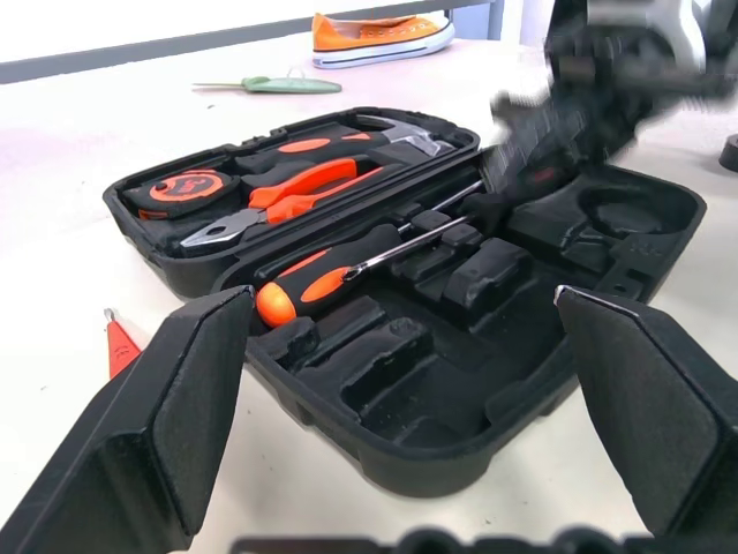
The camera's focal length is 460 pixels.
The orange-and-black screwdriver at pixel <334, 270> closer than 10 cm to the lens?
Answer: no
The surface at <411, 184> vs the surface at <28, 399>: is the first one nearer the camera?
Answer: no
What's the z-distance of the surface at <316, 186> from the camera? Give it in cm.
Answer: The surface at <316, 186> sits 28.8 cm from the camera.
